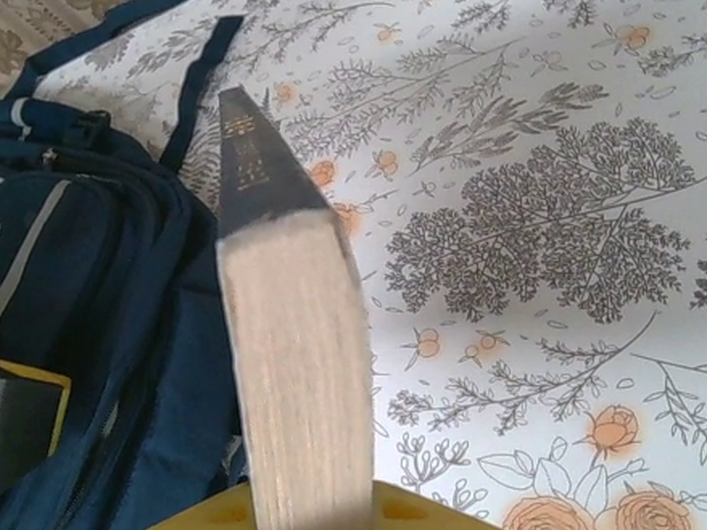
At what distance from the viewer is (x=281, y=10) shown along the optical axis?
479 mm

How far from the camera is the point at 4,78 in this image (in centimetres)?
65.7

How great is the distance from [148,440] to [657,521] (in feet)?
0.718

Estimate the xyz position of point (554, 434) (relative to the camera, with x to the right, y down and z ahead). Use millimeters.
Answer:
(89, 75, 285)

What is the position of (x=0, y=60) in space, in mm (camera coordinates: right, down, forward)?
(-371, -216, 633)

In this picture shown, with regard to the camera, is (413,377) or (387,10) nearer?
(413,377)

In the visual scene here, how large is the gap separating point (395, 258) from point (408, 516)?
27.6cm

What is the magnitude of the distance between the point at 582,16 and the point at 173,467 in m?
0.324

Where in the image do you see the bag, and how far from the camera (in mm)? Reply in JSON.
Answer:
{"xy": [108, 306], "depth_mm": 334}

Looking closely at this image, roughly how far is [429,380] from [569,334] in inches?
2.76

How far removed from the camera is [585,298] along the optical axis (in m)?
0.302

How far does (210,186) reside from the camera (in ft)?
1.435

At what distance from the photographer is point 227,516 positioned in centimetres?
7.9

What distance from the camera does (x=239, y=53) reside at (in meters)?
0.480

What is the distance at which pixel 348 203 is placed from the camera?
1.250 ft

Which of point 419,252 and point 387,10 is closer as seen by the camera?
point 419,252

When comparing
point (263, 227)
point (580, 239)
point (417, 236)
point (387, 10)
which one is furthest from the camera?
point (387, 10)

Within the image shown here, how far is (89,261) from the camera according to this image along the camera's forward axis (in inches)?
13.84
